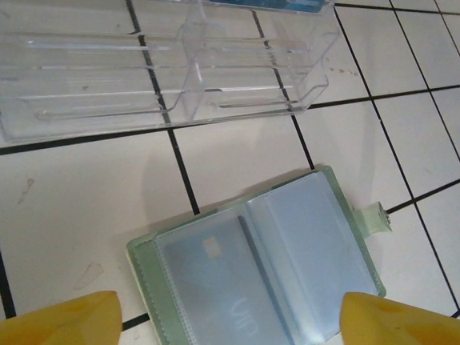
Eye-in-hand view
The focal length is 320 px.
How far do the arm's fingertips sit from the blue credit card at pixel (x=229, y=306)?
1) 32.4 cm
2) 63.4 cm
3) 16.5 cm
4) 8.4 cm
4) 8.4 cm
